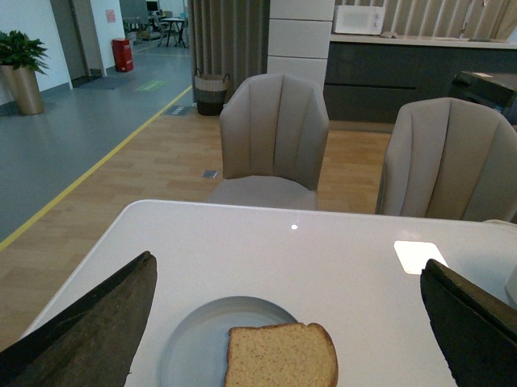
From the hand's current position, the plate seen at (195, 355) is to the left.
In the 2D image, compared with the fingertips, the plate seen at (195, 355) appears lower.
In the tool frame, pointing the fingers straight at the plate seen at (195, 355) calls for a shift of 9.7 centimeters to the left and 34.5 centimeters down.
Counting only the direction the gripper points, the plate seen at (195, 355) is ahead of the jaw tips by 20.1 centimeters.
